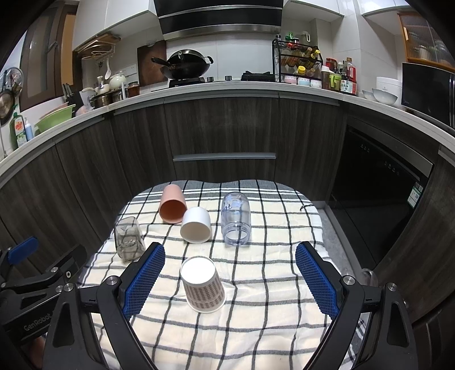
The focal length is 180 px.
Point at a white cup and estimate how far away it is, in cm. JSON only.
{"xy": [196, 228], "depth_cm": 36.3}
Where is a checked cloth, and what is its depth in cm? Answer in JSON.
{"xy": [270, 323], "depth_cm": 22.9}
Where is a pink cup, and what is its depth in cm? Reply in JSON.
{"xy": [171, 211], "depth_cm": 44.7}
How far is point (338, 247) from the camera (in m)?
0.887
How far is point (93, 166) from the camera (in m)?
0.718
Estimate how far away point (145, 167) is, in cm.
100.2
